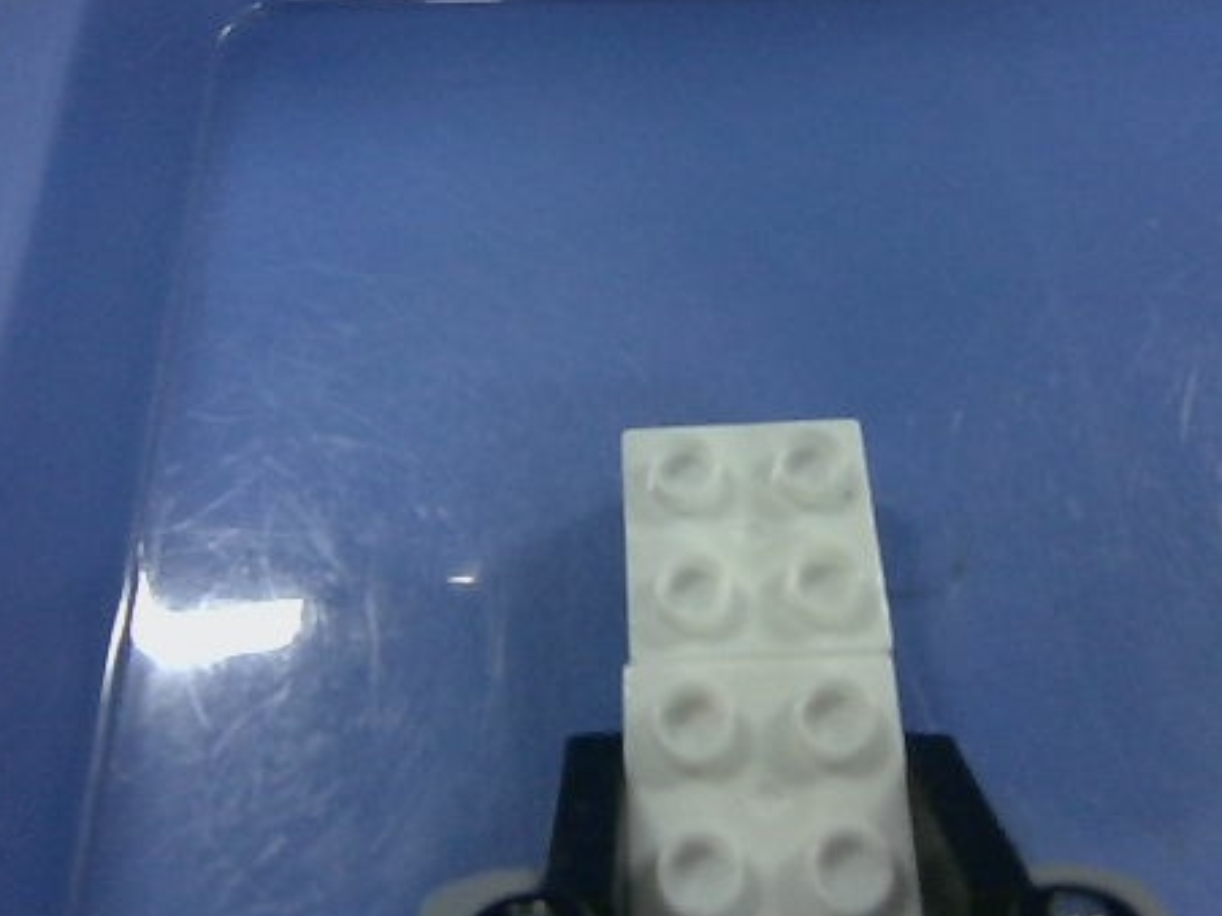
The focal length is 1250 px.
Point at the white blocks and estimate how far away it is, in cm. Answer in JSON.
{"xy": [762, 630], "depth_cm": 15.3}
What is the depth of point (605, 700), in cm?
16.9
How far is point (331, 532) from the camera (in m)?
0.181
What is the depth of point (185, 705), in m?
0.168
